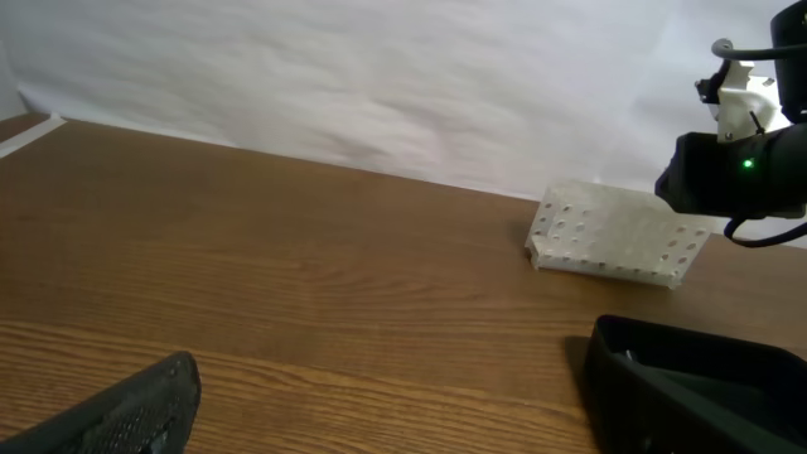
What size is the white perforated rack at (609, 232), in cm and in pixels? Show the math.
Real span ≈ 19.1 cm
Edges: (533, 221), (702, 246)
Apparent span = sqrt((702 - 533)^2 + (246 - 221)^2) = 171 px
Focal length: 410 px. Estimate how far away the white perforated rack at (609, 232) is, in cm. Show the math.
Depth = focal length * real span / apparent span = 410 * 19.1 / 171 = 45.8 cm
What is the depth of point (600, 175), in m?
0.624
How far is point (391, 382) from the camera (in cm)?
30.7
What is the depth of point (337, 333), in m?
0.341
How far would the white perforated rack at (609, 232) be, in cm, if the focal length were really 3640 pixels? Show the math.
Depth = focal length * real span / apparent span = 3640 * 19.1 / 171 = 406.6 cm
